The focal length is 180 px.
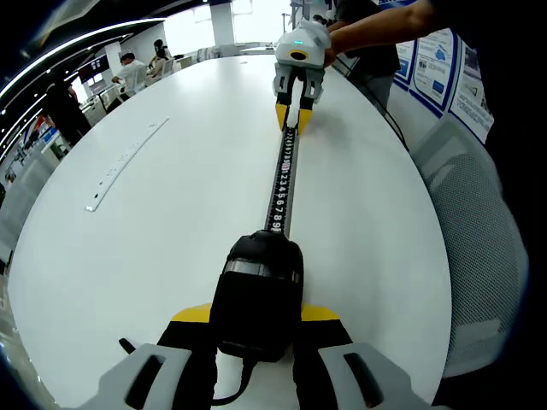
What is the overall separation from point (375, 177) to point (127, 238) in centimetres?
36.7

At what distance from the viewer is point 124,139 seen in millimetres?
349

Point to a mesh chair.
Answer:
(479, 231)

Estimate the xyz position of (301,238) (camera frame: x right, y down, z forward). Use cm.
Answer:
(4.0, 2.4, 18.8)

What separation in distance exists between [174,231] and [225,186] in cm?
8.6

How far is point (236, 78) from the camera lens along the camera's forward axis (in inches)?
22.12

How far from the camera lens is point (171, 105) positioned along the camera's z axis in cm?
43.9

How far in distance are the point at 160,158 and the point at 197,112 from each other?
7.24 inches

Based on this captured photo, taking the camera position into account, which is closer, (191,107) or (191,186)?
(191,186)

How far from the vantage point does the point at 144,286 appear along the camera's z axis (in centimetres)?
15.8

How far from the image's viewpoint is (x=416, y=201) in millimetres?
212

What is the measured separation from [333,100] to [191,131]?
39.4 centimetres

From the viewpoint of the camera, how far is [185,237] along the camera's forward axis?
0.191 meters

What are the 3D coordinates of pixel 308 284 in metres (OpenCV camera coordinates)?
(0.043, 0.065, 0.161)

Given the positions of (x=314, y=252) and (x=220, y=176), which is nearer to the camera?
(x=314, y=252)

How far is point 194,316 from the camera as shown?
0.081 m

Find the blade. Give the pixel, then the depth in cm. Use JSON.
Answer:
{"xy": [282, 183], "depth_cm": 22.1}

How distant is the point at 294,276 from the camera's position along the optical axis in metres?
0.085

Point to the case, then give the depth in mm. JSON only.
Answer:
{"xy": [258, 295], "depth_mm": 76}

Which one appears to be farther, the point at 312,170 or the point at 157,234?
the point at 312,170
